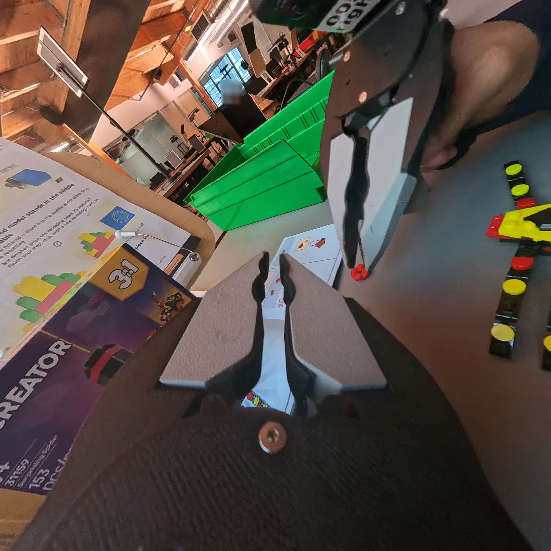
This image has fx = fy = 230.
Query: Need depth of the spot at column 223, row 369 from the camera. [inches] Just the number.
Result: 3
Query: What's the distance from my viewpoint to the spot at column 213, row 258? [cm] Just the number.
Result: 45
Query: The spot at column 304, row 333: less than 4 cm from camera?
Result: no
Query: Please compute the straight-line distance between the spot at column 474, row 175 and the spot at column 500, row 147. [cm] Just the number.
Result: 4
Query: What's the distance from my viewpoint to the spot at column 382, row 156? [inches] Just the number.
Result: 6
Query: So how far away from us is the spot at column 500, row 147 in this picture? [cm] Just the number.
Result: 20
